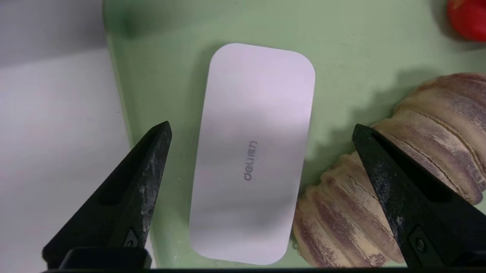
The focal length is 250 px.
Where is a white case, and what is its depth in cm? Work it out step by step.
Position in the image: (246, 212)
Edge pixels: (197, 146), (303, 162)
Apparent size = sqrt((303 - 197)^2 + (162 - 146)^2) = 107 px
True size: about 6.2 cm
Distance from the camera = focal length * true size / apparent size = 250 * 6.2 / 107 = 14.5 cm
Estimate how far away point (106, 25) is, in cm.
16.4
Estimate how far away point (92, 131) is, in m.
0.17
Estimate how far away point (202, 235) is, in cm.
15.1
